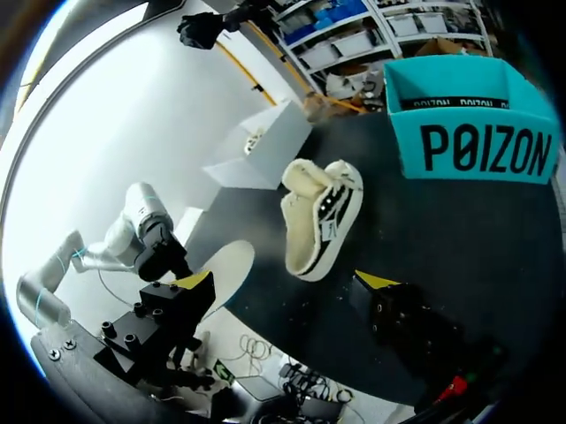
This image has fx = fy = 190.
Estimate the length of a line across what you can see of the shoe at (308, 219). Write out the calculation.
Physical size ≈ 13.1 cm
Endpoints: (284, 219), (353, 221)
Size in pixels = sqrt((353 - 284)^2 + (221 - 219)^2) = 69 px
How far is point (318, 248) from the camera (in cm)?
29.7
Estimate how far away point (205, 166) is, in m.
0.746
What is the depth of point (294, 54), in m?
1.748
